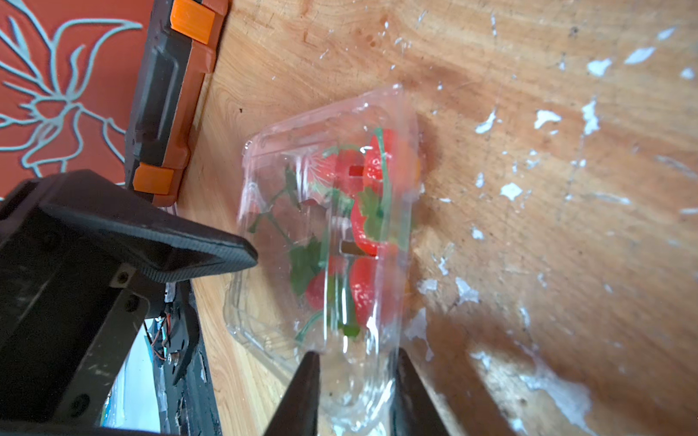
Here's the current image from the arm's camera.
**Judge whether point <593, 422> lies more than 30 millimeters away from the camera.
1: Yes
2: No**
1: Yes

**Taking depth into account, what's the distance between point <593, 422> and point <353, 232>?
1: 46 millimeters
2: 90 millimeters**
2: 90 millimeters

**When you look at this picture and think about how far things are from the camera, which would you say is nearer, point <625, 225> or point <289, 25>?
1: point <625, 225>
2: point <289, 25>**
1: point <625, 225>

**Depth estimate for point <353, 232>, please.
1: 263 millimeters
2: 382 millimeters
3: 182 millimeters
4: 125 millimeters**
4: 125 millimeters

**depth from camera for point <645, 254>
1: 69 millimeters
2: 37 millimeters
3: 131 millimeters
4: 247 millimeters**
1: 69 millimeters

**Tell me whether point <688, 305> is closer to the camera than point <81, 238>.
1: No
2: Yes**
2: Yes

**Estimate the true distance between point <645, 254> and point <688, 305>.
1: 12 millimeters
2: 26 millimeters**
1: 12 millimeters

